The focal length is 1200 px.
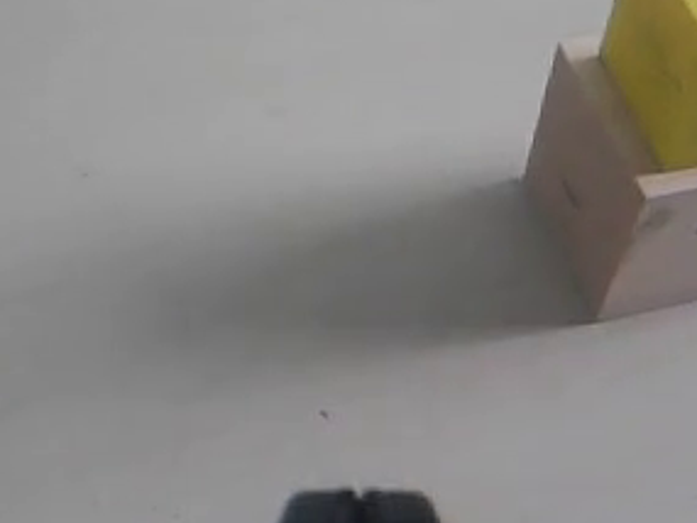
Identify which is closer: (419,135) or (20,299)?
(20,299)

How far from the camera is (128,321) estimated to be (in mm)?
466

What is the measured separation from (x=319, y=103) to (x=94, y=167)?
10.3cm

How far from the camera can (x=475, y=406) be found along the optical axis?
44.9 cm

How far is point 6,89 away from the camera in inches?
21.11

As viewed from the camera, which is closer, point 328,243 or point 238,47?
point 328,243

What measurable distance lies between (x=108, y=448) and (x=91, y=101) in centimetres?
17.3

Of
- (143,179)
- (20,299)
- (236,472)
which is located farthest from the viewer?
(143,179)

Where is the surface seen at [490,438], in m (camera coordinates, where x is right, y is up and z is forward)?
(0.052, -0.065, 0.441)

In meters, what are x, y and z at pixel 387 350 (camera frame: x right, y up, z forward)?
(0.015, -0.034, 0.462)

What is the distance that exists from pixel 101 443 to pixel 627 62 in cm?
23.2

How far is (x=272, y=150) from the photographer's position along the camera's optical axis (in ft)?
1.709

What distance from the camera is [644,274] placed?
454mm

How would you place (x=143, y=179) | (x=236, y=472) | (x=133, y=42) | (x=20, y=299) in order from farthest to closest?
(x=133, y=42), (x=143, y=179), (x=20, y=299), (x=236, y=472)

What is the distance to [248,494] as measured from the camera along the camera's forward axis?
1.392ft

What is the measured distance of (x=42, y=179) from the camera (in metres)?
0.507

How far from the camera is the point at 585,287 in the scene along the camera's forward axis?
474 millimetres

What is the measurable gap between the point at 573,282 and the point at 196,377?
15.6cm

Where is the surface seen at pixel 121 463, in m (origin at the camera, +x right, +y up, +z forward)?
(-0.081, -0.072, 0.430)

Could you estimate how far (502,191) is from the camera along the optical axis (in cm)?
51.2

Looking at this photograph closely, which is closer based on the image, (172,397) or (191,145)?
(172,397)

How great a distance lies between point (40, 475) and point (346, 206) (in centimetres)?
16.5

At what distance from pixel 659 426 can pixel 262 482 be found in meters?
0.148
